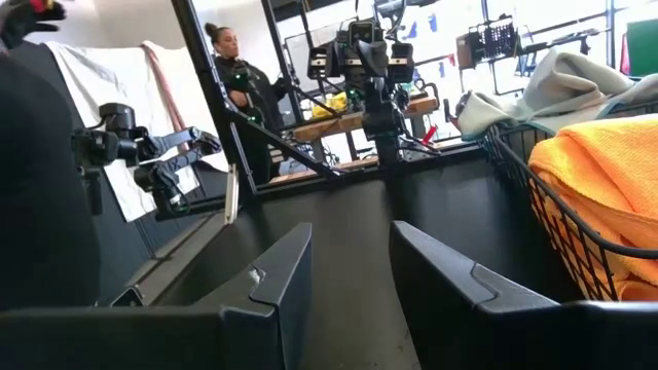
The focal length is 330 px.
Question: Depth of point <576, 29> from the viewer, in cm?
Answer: Roughly 348.7 centimeters from the viewpoint.

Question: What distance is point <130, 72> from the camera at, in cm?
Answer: The depth is 274.1 centimeters.

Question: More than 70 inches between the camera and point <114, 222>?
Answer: yes

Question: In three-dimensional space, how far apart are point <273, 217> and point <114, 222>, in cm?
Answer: 232.4 centimeters

